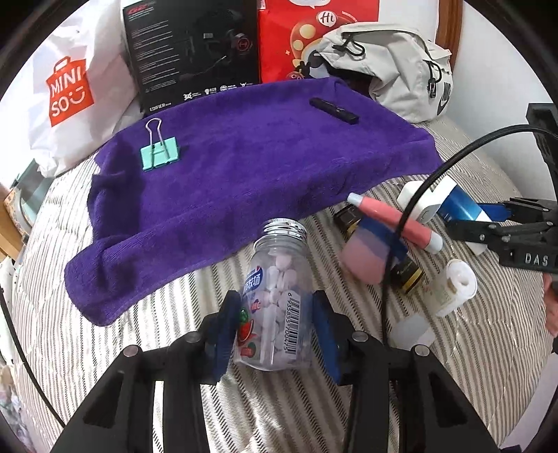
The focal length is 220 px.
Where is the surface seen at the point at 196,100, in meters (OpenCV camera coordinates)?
(-0.103, -0.183, 0.220)

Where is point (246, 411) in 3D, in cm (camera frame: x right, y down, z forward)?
(-1.6, 9.3, 8.9)

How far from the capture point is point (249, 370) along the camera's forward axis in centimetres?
10.3

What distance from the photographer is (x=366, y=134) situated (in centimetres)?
22.5

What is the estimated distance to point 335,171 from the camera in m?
0.14

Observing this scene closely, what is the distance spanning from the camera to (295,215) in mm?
148

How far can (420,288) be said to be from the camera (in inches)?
4.91

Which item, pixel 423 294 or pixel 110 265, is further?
pixel 423 294

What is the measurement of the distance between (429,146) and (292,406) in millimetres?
258

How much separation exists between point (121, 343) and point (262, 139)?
226mm

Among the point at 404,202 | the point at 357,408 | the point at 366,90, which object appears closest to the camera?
the point at 357,408

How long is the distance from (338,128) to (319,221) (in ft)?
0.49

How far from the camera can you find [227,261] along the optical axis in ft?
0.46

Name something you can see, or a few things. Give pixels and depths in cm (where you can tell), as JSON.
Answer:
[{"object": "purple towel", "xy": [262, 167], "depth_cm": 18.4}, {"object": "black stick", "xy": [333, 110], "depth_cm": 24.2}, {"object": "striped bedcover", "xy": [471, 366]}, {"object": "green binder clip", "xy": [159, 153], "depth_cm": 18.6}, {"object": "clear candy jar", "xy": [277, 307]}]

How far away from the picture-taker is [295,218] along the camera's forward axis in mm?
151

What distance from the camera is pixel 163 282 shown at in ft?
0.42

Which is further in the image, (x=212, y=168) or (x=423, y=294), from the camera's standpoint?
(x=212, y=168)

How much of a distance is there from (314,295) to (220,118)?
9.79 inches
